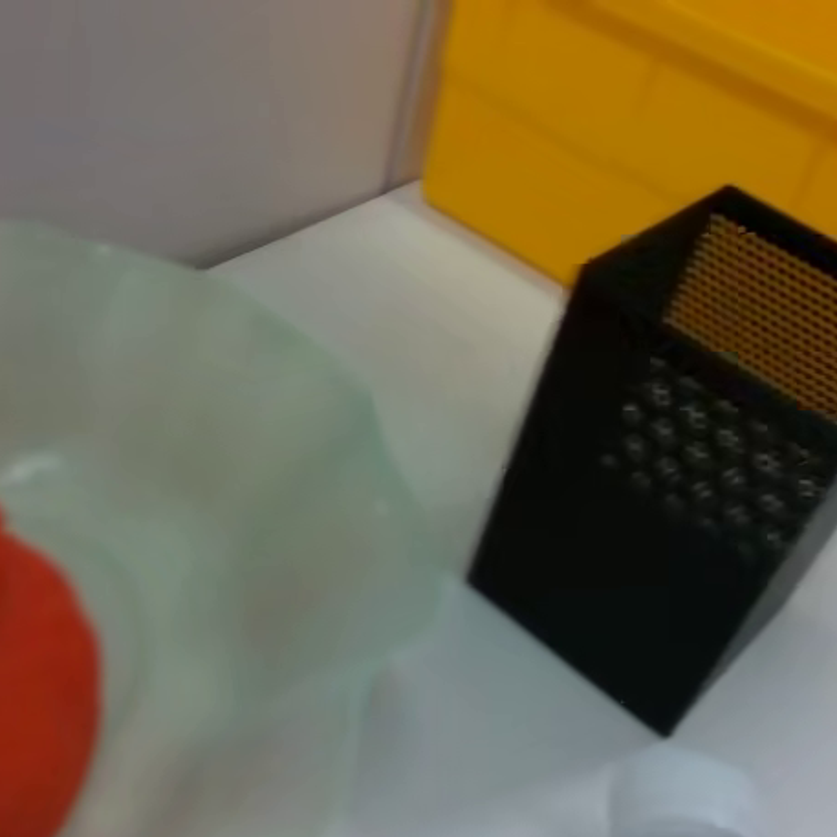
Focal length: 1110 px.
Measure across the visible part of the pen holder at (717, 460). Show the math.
Real size: about 12.8 cm
Opposite edges: (542, 642), (820, 235)
Size in pixels = sqrt((820 - 542)^2 + (642 - 235)^2) = 493 px
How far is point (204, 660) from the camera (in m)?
0.28
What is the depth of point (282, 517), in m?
0.29
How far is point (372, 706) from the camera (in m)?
0.29
